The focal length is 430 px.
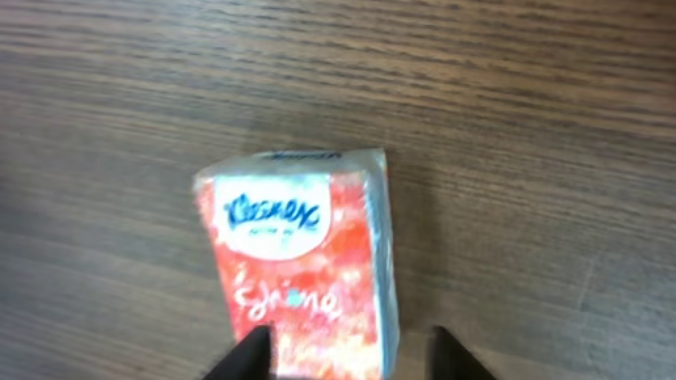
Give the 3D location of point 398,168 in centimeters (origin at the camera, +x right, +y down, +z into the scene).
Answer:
(1.9, -0.7, 13.5)

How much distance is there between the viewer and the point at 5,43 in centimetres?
15.8

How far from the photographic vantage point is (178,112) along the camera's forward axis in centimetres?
14.9

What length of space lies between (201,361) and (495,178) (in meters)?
0.150

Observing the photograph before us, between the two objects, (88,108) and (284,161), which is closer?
(284,161)

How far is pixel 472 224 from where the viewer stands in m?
0.134

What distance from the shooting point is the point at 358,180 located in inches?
4.29

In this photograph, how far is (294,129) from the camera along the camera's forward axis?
0.457ft

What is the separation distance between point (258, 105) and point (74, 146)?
8.2 cm

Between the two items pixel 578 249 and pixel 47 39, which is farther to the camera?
pixel 47 39

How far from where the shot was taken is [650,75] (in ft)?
0.350

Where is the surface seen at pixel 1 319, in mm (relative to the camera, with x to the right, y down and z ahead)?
(-172, 66, 221)

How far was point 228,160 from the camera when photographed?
14.2 cm

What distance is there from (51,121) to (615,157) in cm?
19.5

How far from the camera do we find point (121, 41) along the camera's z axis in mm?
145

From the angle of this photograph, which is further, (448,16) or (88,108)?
(88,108)

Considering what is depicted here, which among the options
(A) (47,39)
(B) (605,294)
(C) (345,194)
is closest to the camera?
(C) (345,194)

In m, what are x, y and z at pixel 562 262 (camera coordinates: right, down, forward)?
(0.071, 0.023, 0.131)

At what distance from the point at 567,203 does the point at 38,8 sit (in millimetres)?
187

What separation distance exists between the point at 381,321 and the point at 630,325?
0.268 ft

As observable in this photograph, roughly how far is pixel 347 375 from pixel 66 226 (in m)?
0.137

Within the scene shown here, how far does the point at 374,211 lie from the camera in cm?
11.3

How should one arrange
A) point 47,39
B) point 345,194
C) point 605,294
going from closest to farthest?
point 345,194, point 605,294, point 47,39
